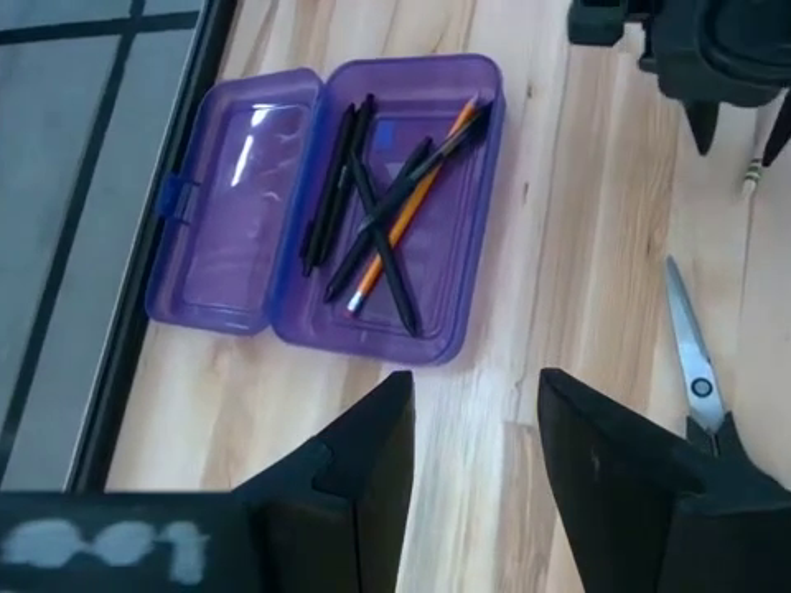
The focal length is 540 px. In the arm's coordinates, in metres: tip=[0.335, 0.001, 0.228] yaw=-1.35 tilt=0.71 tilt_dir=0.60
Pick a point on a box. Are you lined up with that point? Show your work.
Box: at (333, 208)
Going straight down, the gripper lands at: (568, 443)
Error right in the image ≈ -0.158 m
Error up in the image ≈ 0.174 m
Image right, in the arm's axes = (cos(yaw), sin(yaw)) = (cos(-1.35), sin(-1.35)) = (0.219, -0.976)
Image up, in the arm's axes = (-sin(yaw), cos(yaw)) = (0.976, 0.219)
Move = error right · image right + error up · image up = -0.158 · (0.219, -0.976) + 0.174 · (0.976, 0.219) = (0.135, 0.192) m
Target = tip + move = (0.335, 0.001) + (0.135, 0.192) = (0.470, 0.193) m
Length of the move = √(0.135² + 0.192²) = 0.235 m
Lined up (within 0.02 m)? 0.235 ≥ 0.02, so no
